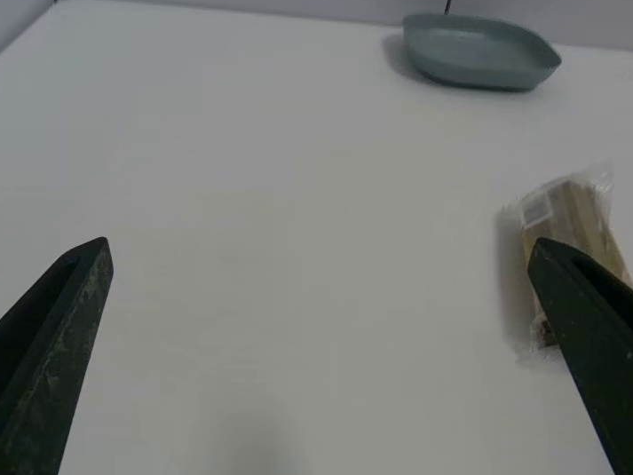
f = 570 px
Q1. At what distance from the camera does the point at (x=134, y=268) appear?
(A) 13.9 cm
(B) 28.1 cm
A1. B

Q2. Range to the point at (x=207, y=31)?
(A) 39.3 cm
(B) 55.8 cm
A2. B

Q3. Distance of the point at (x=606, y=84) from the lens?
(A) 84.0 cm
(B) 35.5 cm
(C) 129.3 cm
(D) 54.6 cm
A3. D

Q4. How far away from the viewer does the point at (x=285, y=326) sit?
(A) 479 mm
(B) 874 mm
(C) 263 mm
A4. C

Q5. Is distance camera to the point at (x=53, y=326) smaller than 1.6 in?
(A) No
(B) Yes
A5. A

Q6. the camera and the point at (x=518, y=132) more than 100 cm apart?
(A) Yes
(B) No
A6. B

